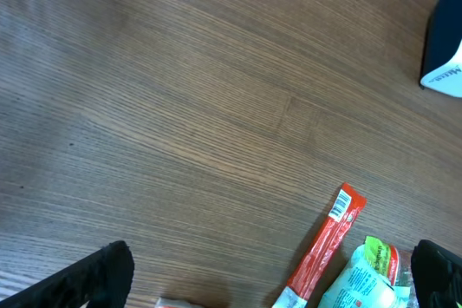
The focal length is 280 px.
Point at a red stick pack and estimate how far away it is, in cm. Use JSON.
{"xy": [348, 205], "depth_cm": 30.7}
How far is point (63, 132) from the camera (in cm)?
22.3
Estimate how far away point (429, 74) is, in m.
0.331
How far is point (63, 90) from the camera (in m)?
0.224
